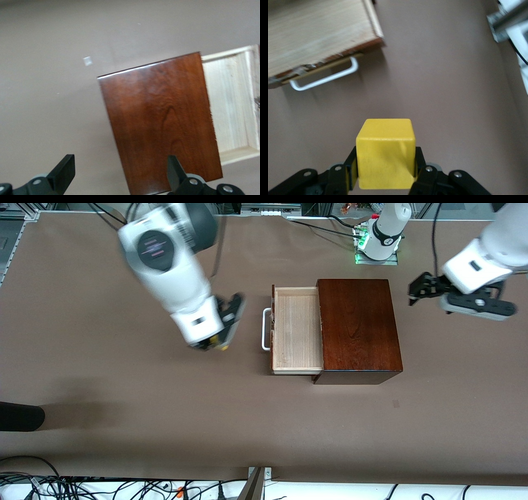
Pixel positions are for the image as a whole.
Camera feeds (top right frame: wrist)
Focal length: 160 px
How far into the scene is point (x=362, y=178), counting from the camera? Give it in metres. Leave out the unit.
0.135
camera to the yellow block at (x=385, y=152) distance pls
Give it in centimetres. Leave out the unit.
13.1
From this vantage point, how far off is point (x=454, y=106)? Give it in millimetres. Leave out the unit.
506
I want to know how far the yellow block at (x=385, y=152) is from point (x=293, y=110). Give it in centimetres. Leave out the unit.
52.3
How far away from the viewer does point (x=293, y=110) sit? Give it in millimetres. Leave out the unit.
525
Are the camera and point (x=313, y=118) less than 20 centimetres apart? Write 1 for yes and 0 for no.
0
